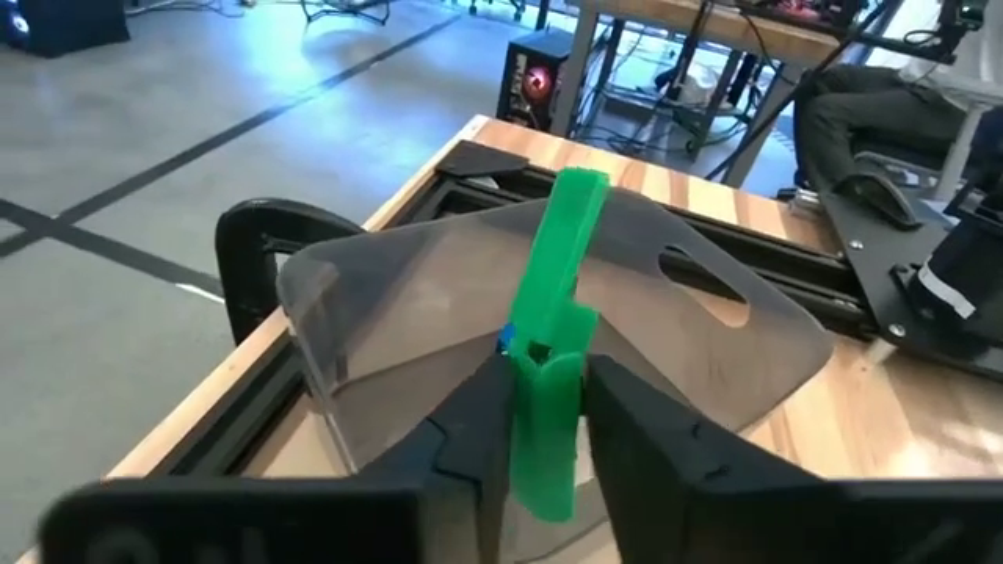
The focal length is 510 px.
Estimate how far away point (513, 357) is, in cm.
10.3
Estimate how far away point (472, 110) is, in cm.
268.7
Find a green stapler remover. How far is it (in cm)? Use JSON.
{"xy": [552, 353], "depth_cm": 10.2}
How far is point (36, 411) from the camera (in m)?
1.073
